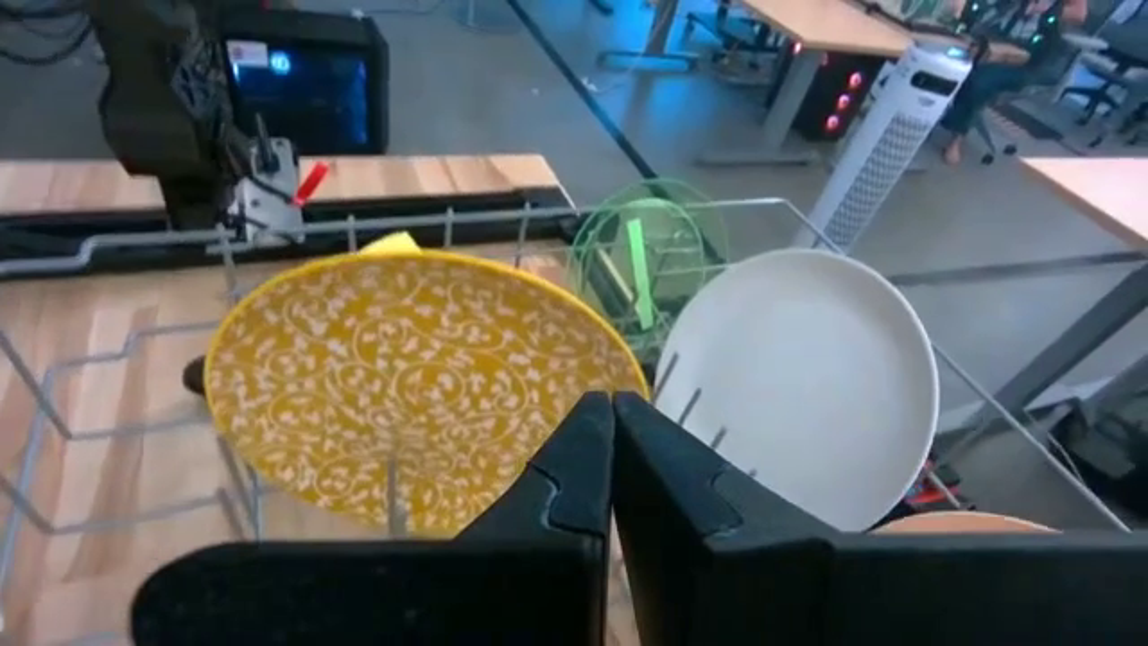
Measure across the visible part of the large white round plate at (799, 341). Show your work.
Physical span ≈ 18.2 cm
Opposite edges: (698, 295), (926, 451)
Apparent span = √((926 − 698)² + (451 − 295)²) = 276 px
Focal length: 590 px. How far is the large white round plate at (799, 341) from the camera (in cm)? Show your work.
Depth = focal length × physical span ÷ apparent span = 590 × 18.2 ÷ 276 = 38.9 cm
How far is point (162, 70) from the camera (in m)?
0.416
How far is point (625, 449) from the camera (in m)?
0.086
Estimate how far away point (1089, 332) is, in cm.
156.9
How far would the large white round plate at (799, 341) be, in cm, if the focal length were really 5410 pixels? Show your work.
Depth = focal length × physical span ÷ apparent span = 5410 × 18.2 ÷ 276 = 356.7 cm
